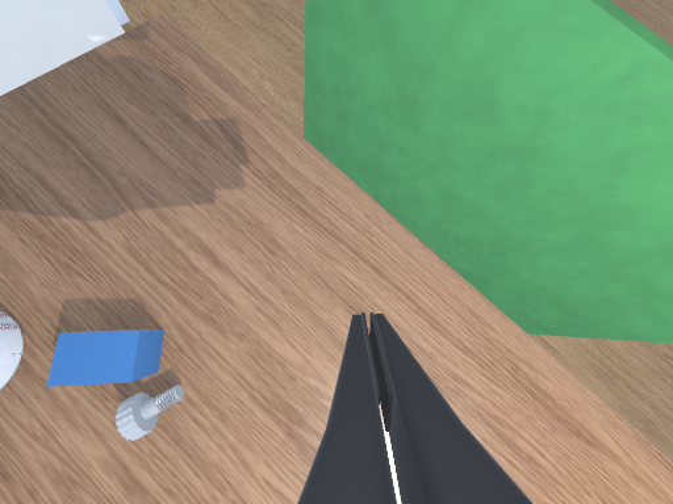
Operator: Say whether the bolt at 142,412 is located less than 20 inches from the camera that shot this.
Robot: Yes
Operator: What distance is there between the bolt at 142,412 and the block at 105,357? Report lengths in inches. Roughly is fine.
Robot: Approx. 2 inches
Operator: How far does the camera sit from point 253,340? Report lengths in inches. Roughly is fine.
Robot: Approx. 9 inches
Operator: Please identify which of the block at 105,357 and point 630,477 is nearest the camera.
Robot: The block at 105,357
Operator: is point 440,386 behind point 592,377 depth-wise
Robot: No
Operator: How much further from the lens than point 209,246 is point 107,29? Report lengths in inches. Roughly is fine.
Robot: Approx. 8 inches
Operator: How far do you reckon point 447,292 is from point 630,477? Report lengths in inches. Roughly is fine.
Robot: Approx. 9 inches
